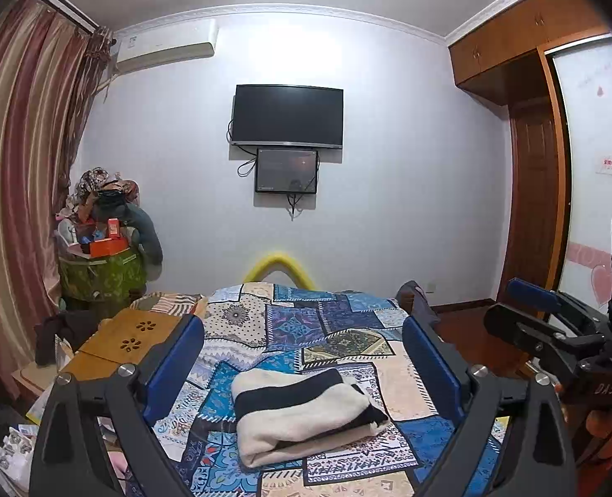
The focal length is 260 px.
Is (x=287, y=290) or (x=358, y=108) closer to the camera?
(x=287, y=290)

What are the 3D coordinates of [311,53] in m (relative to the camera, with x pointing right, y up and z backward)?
(0.049, 1.443, -1.489)

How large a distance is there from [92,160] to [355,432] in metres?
2.347

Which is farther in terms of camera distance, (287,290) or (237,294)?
(287,290)

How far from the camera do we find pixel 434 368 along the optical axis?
109 mm

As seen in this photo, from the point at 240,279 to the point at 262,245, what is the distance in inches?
11.56

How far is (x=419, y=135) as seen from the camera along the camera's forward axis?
1.716m

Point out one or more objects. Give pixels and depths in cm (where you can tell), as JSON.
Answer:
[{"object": "air conditioner", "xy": [165, 49], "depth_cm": 123.5}, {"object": "patchwork bedspread", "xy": [294, 326], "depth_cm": 83.2}, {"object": "dark television", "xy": [287, 116], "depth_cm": 151.8}, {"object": "dark navy band", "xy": [285, 395]}, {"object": "wooden lap table", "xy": [131, 341], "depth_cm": 66.6}]

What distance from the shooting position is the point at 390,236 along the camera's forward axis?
1856 mm

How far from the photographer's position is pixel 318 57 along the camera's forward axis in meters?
1.501

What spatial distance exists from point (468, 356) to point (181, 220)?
2.236 m

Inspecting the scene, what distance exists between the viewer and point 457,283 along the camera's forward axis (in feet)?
6.736

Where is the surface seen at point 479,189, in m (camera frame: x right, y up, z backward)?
(1.576, 0.534, -1.879)

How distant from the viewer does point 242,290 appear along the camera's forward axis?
1.000m

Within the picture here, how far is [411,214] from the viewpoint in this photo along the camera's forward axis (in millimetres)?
1841

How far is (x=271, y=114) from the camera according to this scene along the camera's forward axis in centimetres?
150.3

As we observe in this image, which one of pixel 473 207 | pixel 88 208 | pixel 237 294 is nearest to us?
pixel 237 294

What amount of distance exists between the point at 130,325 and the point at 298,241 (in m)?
1.231
